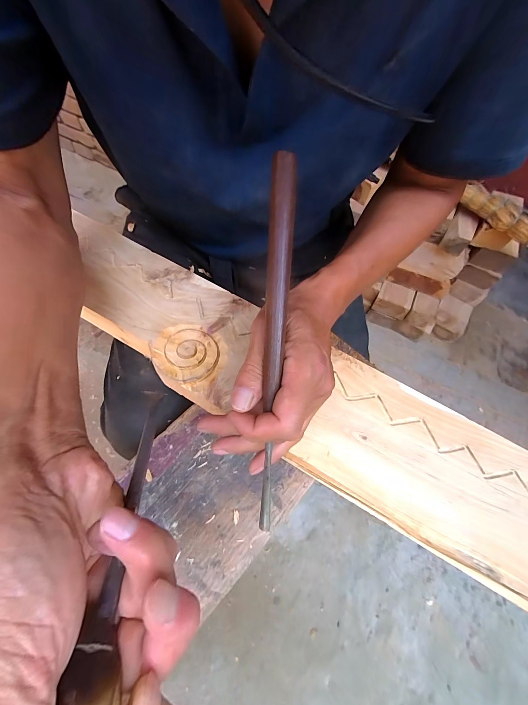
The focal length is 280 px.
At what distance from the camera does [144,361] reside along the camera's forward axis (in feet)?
1.070

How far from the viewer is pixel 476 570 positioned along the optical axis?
208mm

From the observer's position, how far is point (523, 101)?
220 millimetres

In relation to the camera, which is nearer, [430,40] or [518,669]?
[430,40]

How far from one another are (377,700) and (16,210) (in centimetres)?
103.4

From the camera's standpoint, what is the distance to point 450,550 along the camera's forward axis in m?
0.213

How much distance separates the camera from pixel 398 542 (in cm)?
72.2

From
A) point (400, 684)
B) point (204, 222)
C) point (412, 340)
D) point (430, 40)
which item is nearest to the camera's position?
point (430, 40)

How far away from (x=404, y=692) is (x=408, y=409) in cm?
78.6

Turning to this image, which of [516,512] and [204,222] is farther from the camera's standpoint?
[204,222]

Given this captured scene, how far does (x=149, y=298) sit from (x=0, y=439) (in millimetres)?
209

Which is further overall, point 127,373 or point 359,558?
point 359,558

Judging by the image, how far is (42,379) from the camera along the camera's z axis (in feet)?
0.523

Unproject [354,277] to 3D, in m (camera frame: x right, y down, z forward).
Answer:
(0.087, -0.073, 0.265)

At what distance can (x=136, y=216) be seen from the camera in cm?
42.0

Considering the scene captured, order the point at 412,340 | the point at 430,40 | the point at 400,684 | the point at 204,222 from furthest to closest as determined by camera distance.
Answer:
1. the point at 412,340
2. the point at 400,684
3. the point at 204,222
4. the point at 430,40

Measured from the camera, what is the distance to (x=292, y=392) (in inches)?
7.09

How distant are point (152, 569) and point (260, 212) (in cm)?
28.7

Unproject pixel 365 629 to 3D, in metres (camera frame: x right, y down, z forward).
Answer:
(0.238, 0.648, 0.644)

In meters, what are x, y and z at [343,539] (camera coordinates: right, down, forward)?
(0.208, 0.489, 0.721)

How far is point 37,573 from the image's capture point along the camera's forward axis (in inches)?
3.81

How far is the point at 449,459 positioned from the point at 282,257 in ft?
0.751

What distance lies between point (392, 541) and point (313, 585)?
0.764 feet
